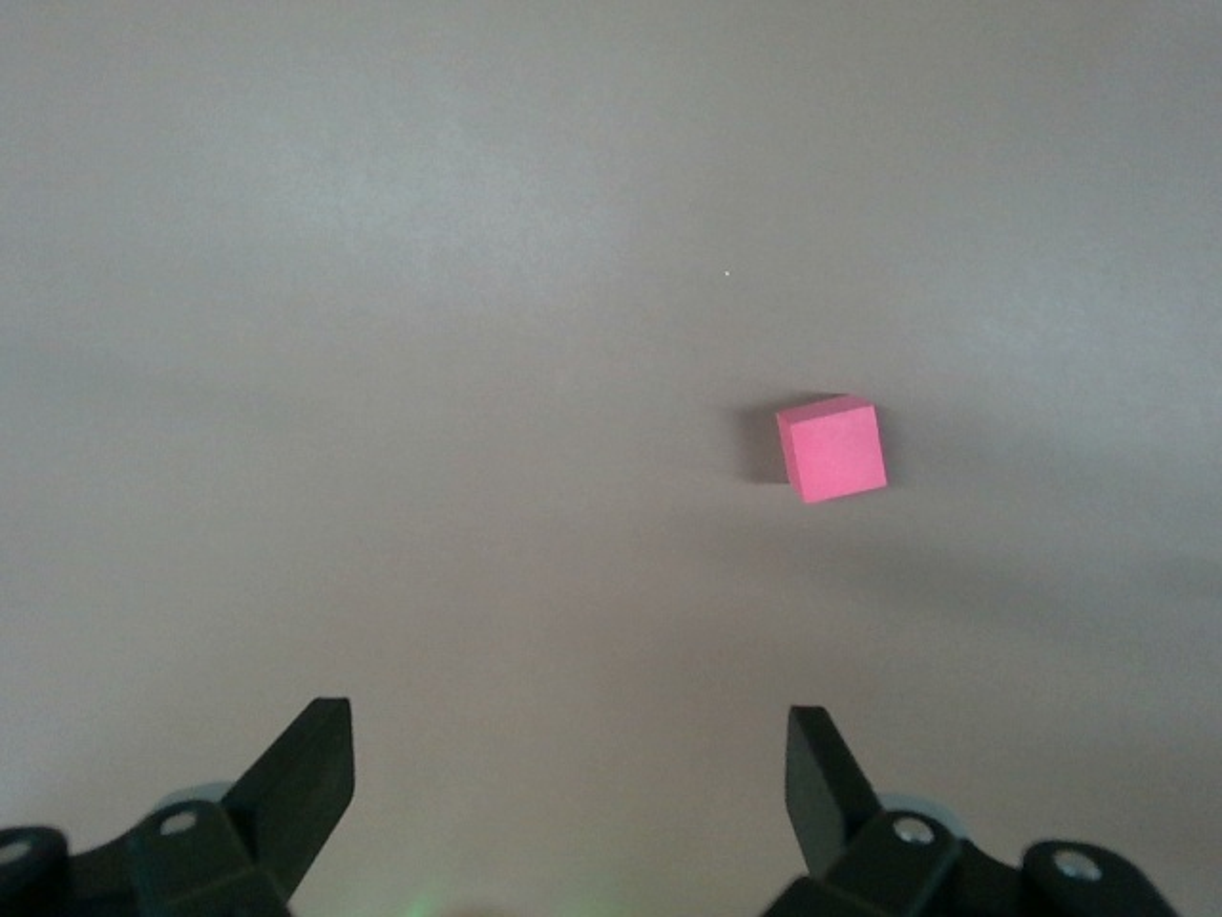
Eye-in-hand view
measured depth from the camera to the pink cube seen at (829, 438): 51.8 cm
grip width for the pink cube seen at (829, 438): 6.5 cm
